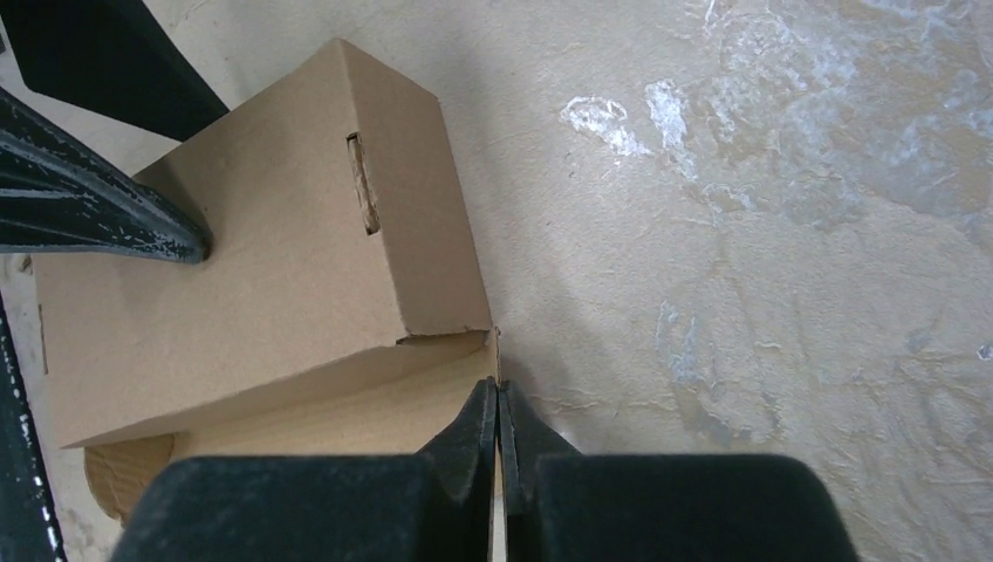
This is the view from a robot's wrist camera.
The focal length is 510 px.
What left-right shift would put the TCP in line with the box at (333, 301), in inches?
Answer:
left by 1.8 in
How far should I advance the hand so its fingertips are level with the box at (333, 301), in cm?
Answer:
1.3 cm
